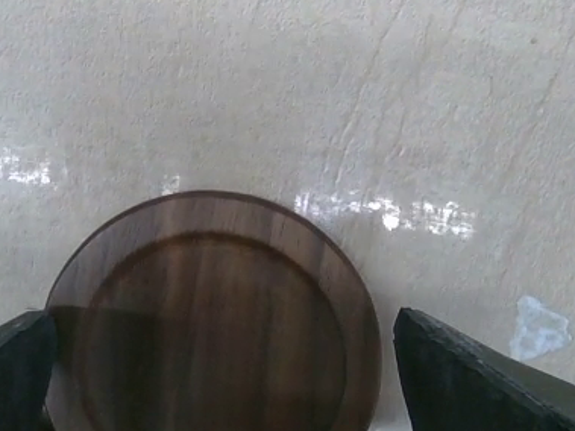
camera depth of the spot at pixel column 301, row 311: 155mm
distance camera to the spot at pixel column 410, row 402: 142mm
the spot at pixel column 202, row 398 distance to camera: 154mm
depth of the spot at pixel column 340, row 304: 156mm
